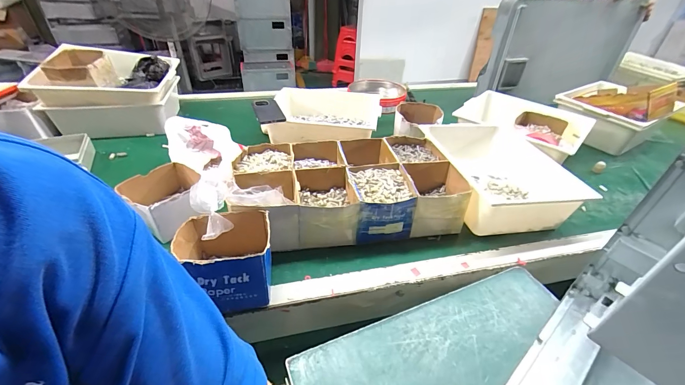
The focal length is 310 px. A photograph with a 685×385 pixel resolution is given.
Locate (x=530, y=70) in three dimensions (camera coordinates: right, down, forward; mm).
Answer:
(818, -530, 1365)

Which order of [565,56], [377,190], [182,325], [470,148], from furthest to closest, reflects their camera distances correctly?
[565,56]
[470,148]
[377,190]
[182,325]

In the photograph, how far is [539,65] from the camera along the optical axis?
135.5 cm

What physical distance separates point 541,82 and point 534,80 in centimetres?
4.0

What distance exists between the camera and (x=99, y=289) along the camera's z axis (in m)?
0.18

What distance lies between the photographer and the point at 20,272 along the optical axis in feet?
0.48

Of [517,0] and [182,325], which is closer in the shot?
[182,325]

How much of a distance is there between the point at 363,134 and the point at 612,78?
139.6cm

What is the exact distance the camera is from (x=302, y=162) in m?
0.82

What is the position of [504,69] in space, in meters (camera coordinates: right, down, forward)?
(0.644, -0.489, 1.249)

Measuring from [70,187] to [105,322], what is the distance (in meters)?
0.08

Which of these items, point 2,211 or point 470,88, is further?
point 470,88

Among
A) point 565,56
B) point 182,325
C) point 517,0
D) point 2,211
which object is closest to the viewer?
point 2,211

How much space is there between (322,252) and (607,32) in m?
1.54

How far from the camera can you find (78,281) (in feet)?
0.56

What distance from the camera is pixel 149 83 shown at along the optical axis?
99.4cm

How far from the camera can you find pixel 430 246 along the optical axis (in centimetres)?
69.4

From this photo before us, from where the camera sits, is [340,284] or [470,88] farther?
[470,88]

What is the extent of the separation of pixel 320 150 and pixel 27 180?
67.8cm

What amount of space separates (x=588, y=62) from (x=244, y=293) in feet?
5.52

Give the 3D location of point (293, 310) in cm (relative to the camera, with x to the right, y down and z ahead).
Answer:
(-8.7, 21.3, 56.5)

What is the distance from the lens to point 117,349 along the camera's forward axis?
0.600ft

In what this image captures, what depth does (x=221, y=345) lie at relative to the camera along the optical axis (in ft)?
0.78
